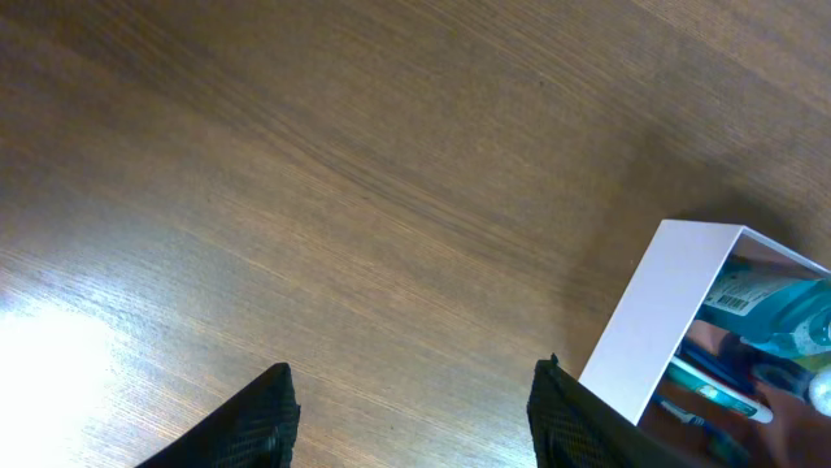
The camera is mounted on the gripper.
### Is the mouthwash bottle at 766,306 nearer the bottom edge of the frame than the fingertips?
no

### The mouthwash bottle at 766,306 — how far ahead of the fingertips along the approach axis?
7.3 inches

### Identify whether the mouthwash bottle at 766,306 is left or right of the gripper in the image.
right

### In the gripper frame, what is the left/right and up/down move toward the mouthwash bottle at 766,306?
right 10.2 inches, down 4.4 inches

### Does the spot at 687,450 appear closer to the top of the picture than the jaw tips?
no

